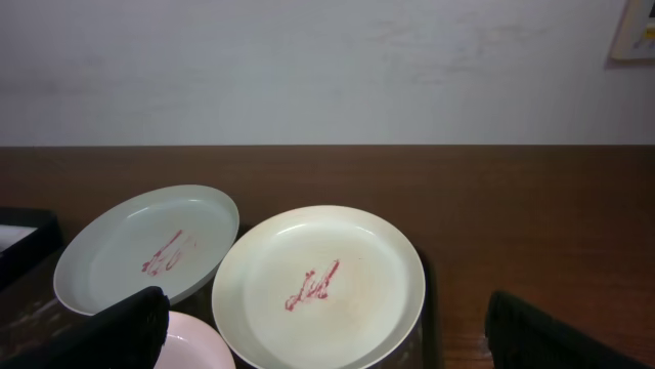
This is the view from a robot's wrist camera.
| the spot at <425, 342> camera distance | 26.7 cm |
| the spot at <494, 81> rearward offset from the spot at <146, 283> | 20.8 cm |
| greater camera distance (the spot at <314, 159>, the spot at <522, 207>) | the spot at <314, 159> |
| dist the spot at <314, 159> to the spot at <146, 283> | 33.2 cm |
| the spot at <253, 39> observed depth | 56.3 cm |
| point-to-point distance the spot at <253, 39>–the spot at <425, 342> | 51.7 cm |
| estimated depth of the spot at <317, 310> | 29.1 cm |
